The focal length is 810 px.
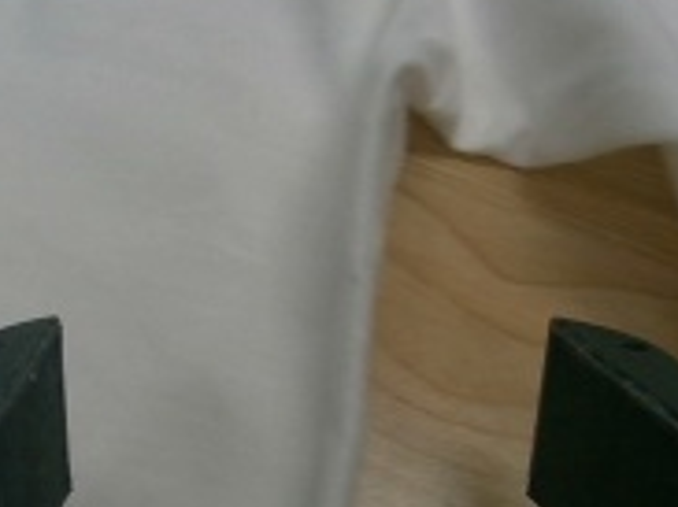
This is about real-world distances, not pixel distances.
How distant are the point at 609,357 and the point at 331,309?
51mm

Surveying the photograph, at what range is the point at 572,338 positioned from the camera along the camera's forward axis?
3.57 inches

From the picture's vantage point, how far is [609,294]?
0.139 metres

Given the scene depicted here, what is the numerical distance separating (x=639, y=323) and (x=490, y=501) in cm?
4.1

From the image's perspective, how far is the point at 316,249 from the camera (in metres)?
0.135

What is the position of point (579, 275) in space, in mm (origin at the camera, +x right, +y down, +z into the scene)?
(39, 4, 141)

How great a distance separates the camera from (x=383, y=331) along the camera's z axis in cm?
13.0

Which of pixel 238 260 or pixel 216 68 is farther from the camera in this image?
pixel 216 68

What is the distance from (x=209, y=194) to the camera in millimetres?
140

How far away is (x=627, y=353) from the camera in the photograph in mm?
88

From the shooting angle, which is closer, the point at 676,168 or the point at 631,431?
the point at 631,431

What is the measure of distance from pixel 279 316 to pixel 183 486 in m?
0.031

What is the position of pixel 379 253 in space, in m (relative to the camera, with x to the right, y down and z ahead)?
(0.006, 0.000, 0.138)

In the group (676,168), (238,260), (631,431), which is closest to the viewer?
(631,431)

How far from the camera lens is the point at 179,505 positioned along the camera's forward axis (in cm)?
10.7

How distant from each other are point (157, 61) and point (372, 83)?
42 millimetres

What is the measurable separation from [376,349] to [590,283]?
0.039 meters

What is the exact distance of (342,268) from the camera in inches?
5.27

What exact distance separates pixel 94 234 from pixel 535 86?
0.091m

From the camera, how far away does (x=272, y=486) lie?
0.111 metres

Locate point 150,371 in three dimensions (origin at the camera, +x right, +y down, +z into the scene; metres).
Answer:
(-0.029, 0.018, 0.118)

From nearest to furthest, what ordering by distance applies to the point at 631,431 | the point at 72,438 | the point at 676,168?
the point at 631,431, the point at 72,438, the point at 676,168
